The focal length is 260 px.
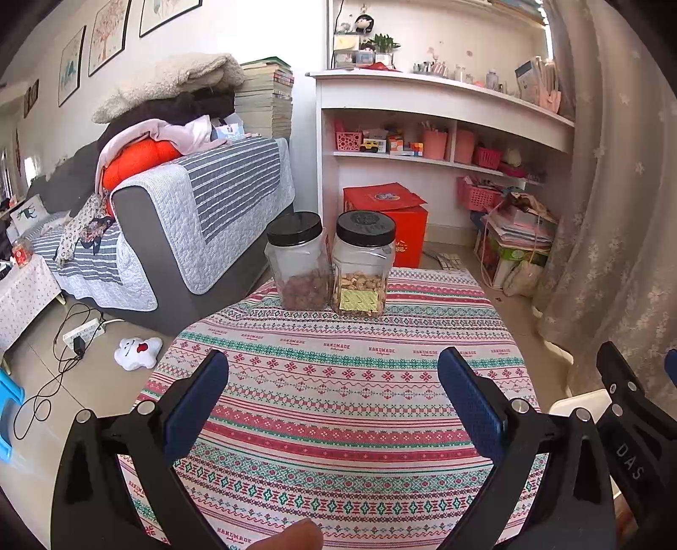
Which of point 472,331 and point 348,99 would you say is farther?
point 348,99

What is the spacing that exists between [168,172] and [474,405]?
0.60 meters

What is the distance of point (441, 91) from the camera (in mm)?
567

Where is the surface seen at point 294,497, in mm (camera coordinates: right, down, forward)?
(-43, 238, 210)

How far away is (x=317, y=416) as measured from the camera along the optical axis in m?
0.30

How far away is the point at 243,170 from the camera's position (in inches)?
27.44

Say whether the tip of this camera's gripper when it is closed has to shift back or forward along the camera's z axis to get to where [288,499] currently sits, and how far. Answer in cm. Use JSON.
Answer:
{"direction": "forward", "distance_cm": 7.7}

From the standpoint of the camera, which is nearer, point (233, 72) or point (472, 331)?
point (472, 331)

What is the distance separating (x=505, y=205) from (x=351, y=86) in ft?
2.31

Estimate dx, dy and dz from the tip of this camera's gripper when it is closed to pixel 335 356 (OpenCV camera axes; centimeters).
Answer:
(0.3, 8.2, 25.6)

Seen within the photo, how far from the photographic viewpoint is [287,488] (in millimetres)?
218

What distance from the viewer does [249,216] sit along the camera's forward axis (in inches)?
30.35

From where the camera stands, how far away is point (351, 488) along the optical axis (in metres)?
0.22

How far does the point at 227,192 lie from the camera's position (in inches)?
25.13

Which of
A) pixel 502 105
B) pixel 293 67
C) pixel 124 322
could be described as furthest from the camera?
pixel 293 67

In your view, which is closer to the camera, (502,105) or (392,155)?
(502,105)

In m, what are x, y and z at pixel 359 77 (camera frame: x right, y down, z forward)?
(0.073, -0.572, 0.572)

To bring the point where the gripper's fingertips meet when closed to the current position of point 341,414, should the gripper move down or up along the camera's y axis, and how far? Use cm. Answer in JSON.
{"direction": "down", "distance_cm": 13.9}

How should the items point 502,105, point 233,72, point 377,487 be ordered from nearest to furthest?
point 377,487
point 502,105
point 233,72

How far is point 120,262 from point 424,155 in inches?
44.21

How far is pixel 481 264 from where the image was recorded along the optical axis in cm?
103.3

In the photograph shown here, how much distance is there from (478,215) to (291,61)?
1.10m

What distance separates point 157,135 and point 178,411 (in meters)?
0.74

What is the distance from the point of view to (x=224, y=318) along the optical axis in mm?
467

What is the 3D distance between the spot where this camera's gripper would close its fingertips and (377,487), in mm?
222

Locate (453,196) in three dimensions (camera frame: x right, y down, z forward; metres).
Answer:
(0.588, -0.408, 1.132)

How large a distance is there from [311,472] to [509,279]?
1.00 metres
